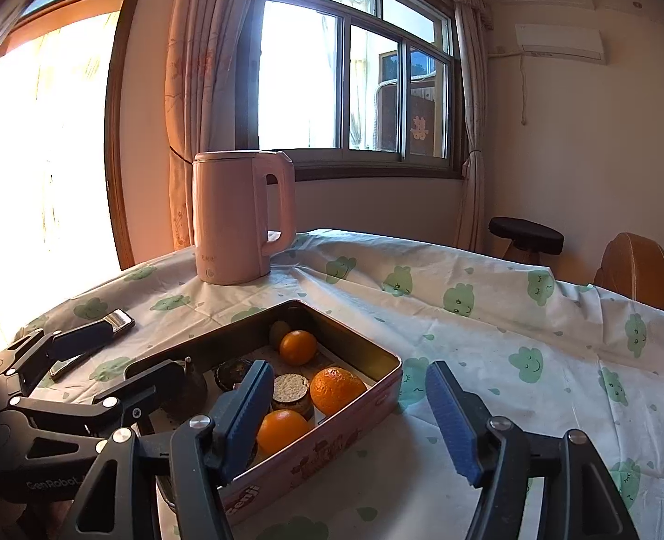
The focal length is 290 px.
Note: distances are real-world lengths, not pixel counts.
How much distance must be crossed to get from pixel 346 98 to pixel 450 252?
4.330ft

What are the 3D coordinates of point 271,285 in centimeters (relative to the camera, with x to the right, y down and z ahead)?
(-9.5, 2.3, 44.2)

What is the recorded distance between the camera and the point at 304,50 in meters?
1.16

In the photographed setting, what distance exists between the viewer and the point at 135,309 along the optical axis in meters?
0.37

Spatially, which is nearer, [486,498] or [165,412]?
[486,498]

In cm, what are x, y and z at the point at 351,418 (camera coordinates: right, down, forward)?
(1.3, 9.9, 17.2)

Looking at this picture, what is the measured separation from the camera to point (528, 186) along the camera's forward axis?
1.90m

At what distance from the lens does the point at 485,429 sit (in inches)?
2.65

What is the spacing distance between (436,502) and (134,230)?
1183mm

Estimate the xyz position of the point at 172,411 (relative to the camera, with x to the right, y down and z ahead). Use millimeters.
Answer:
(-132, 111, 185)

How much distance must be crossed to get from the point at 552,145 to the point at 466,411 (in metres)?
2.55

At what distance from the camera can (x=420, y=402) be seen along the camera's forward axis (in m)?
0.22

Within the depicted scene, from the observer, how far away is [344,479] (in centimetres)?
15.6

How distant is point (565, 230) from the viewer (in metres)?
1.72

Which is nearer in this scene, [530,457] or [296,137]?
[530,457]

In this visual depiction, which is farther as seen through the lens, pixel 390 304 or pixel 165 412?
pixel 390 304

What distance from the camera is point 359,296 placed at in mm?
393

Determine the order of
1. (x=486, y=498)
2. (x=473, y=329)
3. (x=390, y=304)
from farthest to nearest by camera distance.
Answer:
(x=390, y=304) → (x=473, y=329) → (x=486, y=498)

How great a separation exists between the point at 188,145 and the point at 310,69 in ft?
2.64

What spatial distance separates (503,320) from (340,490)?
11.34 inches

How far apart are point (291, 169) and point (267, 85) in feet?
3.41

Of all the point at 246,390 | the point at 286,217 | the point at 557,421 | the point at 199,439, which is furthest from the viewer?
the point at 286,217

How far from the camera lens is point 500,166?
6.726ft
